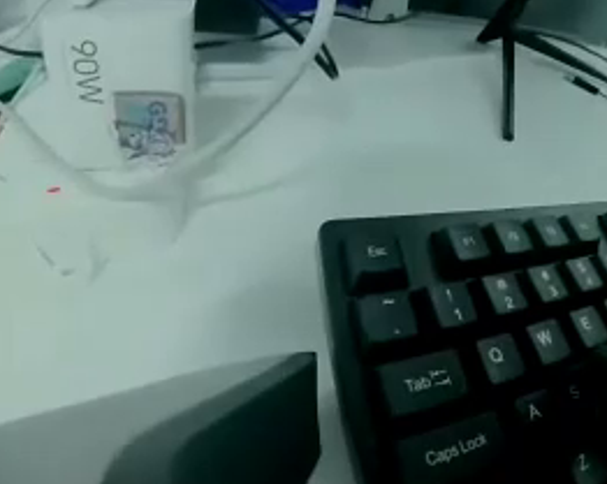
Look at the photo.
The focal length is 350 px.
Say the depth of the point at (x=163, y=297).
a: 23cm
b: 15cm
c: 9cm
b
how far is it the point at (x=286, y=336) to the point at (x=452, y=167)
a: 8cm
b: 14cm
b
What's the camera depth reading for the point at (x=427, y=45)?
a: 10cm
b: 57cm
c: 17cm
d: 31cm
d
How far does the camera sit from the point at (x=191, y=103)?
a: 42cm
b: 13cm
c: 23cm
b
